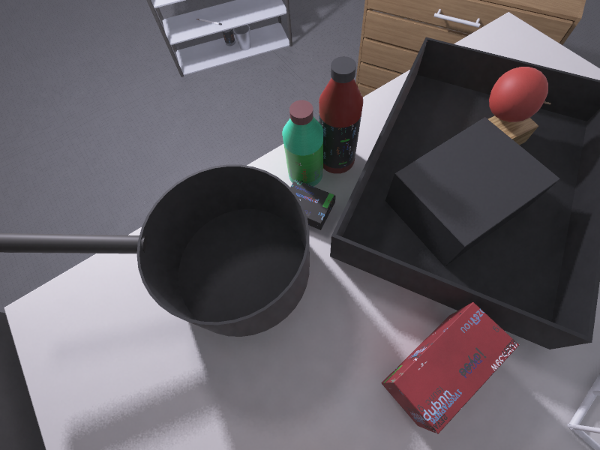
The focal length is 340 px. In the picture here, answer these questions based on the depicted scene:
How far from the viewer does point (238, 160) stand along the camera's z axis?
61.84 inches

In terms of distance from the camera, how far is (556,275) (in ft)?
1.54

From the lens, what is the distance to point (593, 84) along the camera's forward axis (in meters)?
0.52

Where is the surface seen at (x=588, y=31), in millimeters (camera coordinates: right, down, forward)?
(1508, -1010, 1799)

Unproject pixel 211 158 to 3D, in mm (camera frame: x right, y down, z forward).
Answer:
(-405, -305, 1582)

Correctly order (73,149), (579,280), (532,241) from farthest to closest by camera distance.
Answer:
(73,149) > (532,241) > (579,280)

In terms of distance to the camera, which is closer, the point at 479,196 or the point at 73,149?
the point at 479,196

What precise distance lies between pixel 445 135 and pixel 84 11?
2480 millimetres

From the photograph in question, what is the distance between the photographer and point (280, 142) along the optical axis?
5.254 ft

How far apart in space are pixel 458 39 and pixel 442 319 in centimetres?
113.9

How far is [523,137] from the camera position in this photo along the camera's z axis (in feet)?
1.78

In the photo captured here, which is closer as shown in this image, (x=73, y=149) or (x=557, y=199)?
(x=557, y=199)

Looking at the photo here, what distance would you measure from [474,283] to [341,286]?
0.592 ft

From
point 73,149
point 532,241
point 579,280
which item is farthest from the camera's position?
point 73,149

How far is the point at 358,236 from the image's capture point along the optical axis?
1.670 feet

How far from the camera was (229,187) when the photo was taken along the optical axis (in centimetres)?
48.0

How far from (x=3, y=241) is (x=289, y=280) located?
33.7cm

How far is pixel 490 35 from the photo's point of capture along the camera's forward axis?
2.228 feet

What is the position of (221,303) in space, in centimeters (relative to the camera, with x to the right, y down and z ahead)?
(-10.9, 10.9, 47.7)

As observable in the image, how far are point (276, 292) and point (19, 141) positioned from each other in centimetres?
188.2

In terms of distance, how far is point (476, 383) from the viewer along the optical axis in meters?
0.35

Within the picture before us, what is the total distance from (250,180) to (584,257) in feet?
1.43
